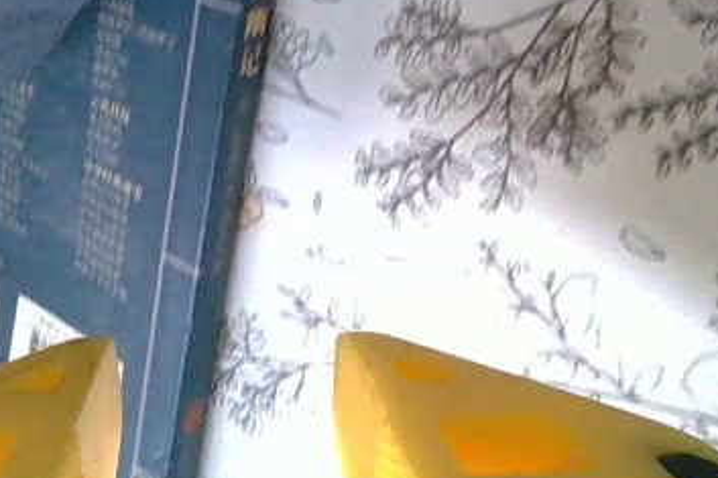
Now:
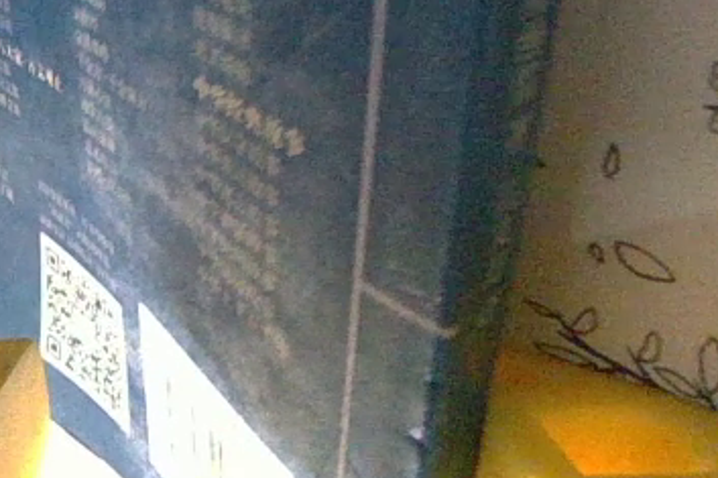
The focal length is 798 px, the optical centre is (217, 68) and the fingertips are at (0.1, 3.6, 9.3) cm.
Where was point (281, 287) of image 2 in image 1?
[126, 263]
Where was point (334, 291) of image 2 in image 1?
[153, 260]
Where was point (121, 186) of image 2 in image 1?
[19, 222]
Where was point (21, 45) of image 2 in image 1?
out of view
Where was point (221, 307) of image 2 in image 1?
[87, 281]
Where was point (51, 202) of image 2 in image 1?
out of view
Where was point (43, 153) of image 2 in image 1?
out of view
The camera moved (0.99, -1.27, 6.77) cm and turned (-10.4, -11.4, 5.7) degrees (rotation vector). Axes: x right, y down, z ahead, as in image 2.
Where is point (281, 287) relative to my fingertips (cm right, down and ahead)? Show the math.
Match in image 1: (126, 263)
Lens distortion: small
With the camera's turn undone = (126, 263) rotated by (10.4, 11.4, -5.7) degrees = (298, 114)
Disparity in y = 114 - 287 = -173 px
Pixels from centre = 114 - 68 = 46 px
Depth = (focal length * move down - pixels from centre * move ahead) / disparity = (798 * (-1.27) - 46 * 6.77) / (-173) = (-1013.46 - 311.42) / (-173) = -1324.88 / (-173) = 7.7 cm
Right of the camera = (x - centre x) * depth / focal length = (281 - 217) * 7.7 / 798 = 0.6 cm
Down from the camera = (y - centre y) * depth / focal length = (287 - 68) * 7.7 / 798 = 2.1 cm
From the fingertips = (right, down, depth) - fingertips = (0.6, 2.1, 7.7) - (0.1, 3.6, 9.3) = (0.5, -1.5, -1.6) cm
Between the fingers? no
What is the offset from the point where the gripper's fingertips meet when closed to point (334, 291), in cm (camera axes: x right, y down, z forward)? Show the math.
Match in image 1: (153, 260)
Lens distortion: small
With the camera's turn undone = (153, 260) rotated by (10.4, 11.4, -5.7) degrees = (324, 109)
Disparity in y = 109 - 291 = -182 px
Pixels from centre = 109 - 68 = 41 px
Depth = (focal length * move down - pixels from centre * move ahead) / disparity = (798 * (-1.27) - 41 * 6.77) / (-182) = (-1013.46 - 277.57) / (-182) = -1291.03 / (-182) = 7.1 cm
Right of the camera = (x - centre x) * depth / focal length = (334 - 217) * 7.1 / 798 = 1.0 cm
Down from the camera = (y - centre y) * depth / focal length = (291 - 68) * 7.1 / 798 = 2.0 cm
From the fingertips = (right, down, depth) - fingertips = (1.0, 2.0, 7.1) - (0.1, 3.6, 9.3) = (0.9, -1.6, -2.2) cm
Between the fingers? no
